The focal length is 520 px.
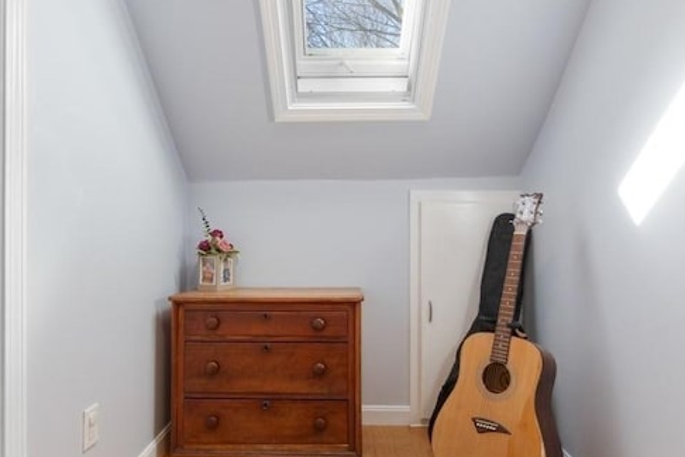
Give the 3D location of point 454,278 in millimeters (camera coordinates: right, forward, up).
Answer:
(535, 2520, -240)

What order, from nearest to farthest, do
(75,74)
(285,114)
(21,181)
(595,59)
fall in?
1. (21,181)
2. (75,74)
3. (595,59)
4. (285,114)

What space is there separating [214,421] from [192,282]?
749 millimetres

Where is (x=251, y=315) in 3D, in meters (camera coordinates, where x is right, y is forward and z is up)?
(-0.37, 2.12, -0.36)

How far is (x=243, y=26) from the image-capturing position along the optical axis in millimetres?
1897

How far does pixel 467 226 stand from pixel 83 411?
1.79 metres

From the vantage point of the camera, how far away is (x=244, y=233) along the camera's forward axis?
2.56 meters

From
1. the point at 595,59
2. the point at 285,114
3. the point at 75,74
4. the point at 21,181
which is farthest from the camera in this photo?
the point at 285,114

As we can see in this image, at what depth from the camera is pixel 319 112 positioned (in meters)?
2.23

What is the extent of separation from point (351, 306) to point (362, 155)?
0.73m

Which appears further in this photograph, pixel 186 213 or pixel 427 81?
pixel 186 213

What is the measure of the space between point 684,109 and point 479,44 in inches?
32.4

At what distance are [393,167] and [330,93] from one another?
473mm

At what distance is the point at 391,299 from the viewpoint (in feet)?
8.41

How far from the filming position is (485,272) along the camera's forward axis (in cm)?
237

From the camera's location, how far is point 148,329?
79.4 inches

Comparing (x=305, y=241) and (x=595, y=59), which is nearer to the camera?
(x=595, y=59)

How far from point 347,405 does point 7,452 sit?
126cm

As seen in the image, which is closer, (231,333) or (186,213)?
(231,333)

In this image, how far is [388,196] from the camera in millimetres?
2568

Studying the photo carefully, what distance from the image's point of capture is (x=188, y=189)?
8.36 feet

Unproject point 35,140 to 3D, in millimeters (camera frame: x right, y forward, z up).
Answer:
(-758, 1249, 218)

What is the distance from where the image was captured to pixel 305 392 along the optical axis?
2.11m
